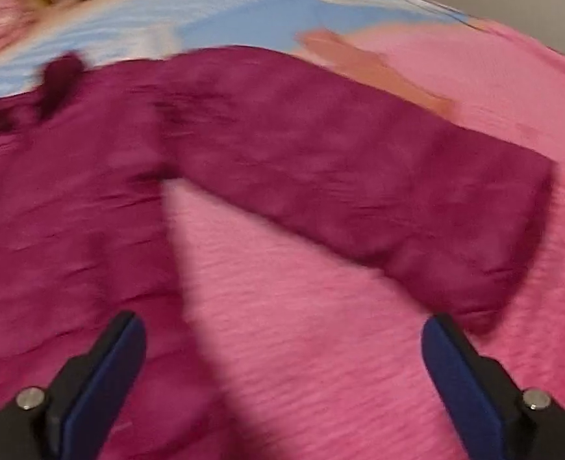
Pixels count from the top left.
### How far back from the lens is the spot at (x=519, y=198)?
About 7.2 in.

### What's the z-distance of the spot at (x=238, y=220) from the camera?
About 10.7 in.

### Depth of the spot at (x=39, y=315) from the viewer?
About 8.7 in.

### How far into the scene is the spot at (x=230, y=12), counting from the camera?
About 25.1 in.

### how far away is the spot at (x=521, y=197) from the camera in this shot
About 7.2 in.

